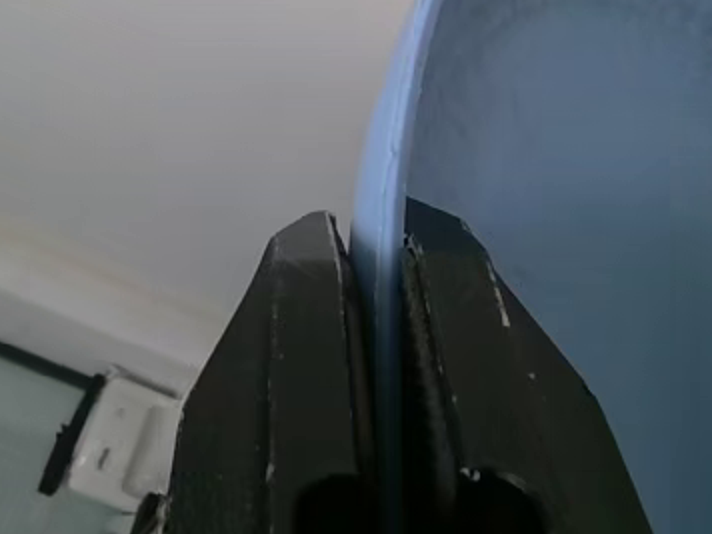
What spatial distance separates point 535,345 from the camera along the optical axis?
7.0 centimetres

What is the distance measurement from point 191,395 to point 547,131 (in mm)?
101

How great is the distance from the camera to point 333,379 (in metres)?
0.066

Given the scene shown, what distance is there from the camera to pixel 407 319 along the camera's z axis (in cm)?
7.3

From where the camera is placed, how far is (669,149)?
6.88 inches

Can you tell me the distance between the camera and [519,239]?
0.453 ft

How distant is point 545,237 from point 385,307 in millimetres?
76

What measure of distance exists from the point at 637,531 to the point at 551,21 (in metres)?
0.105

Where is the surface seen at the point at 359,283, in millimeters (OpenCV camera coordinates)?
(0, 1, 78)

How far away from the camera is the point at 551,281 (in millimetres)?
143

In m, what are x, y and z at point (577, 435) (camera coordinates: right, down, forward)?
(0.017, 0.013, 0.066)

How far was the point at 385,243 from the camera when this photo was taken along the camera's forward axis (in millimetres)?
76

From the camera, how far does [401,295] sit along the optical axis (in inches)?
2.95

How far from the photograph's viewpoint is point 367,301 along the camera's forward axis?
0.077 metres

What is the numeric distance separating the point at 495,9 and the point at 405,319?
3.06 inches

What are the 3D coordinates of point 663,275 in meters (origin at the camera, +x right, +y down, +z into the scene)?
(0.062, 0.001, 0.169)

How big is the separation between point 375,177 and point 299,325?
0.068 ft

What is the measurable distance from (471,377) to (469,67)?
7.4 centimetres
